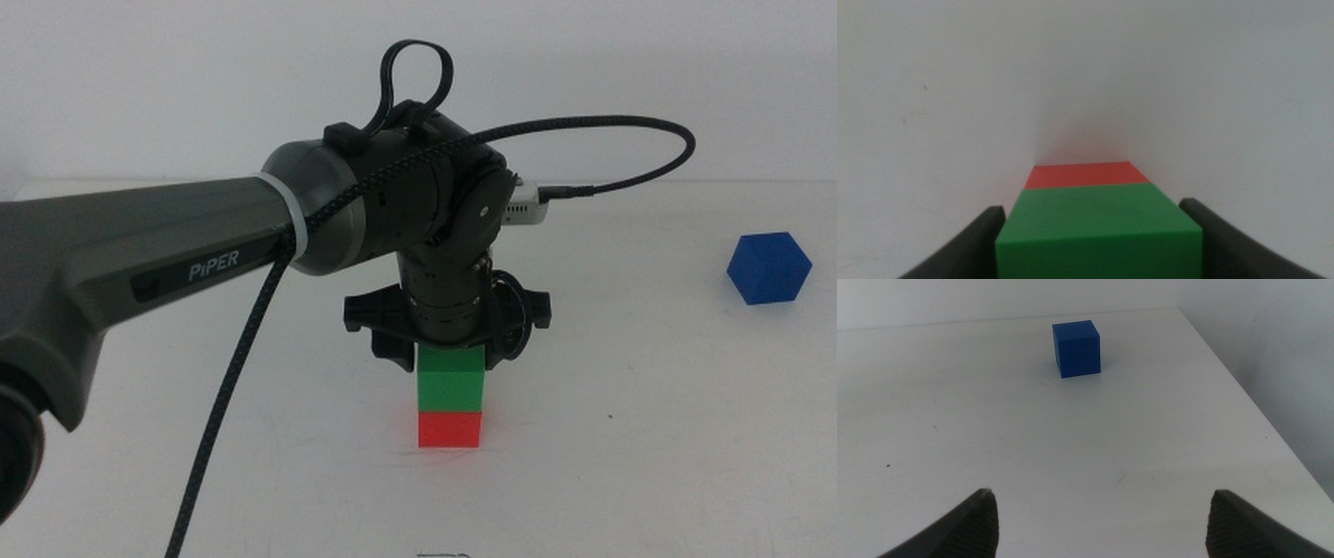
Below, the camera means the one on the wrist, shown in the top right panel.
How far apart are the fingertips and the green cube @ 1097,231, in cm? Round it.
3
How far must the jaws travel forward to reach the level of the red cube @ 1085,174, in cm? Round it.
4
